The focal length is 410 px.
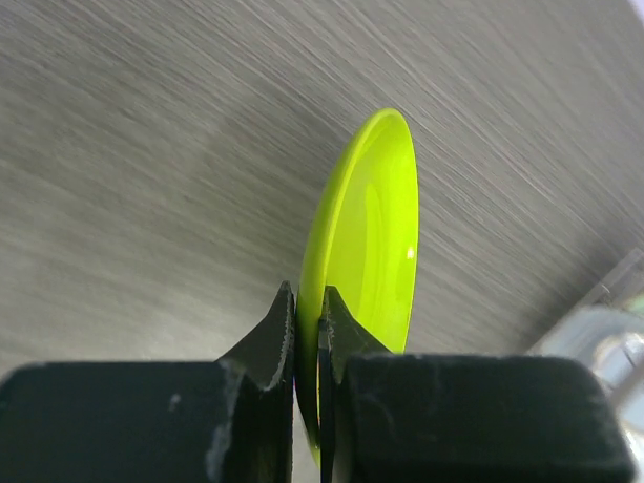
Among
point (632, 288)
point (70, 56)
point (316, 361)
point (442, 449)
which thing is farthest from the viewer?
point (632, 288)

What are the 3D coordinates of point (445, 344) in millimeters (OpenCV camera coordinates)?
(100, 84, 332)

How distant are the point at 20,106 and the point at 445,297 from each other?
29.6 centimetres

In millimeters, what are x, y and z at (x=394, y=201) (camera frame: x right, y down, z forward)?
(38, -21, 218)

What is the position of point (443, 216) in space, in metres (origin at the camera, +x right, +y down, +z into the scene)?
(0.093, -0.019, 0.315)

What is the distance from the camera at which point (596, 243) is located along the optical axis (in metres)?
0.41

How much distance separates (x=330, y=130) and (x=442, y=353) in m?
0.20

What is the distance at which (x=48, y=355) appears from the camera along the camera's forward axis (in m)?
0.21

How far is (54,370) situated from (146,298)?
20.9cm

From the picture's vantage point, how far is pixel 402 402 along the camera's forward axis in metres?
0.03

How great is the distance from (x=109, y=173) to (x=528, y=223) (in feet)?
1.07

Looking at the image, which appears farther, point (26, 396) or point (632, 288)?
point (632, 288)

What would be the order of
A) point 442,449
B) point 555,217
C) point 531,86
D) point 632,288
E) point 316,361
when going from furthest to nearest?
point 632,288 → point 555,217 → point 531,86 → point 316,361 → point 442,449

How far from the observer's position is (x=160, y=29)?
0.21 meters

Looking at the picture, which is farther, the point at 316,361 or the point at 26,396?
the point at 316,361

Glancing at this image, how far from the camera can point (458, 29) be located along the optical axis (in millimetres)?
302

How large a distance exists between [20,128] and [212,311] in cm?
13.3

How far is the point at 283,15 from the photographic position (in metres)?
0.24

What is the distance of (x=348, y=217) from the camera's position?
0.19 meters

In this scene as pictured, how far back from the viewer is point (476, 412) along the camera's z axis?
3.2cm

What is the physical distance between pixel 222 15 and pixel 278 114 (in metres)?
0.06

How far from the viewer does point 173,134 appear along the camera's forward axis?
0.736ft

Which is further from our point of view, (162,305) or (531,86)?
(531,86)
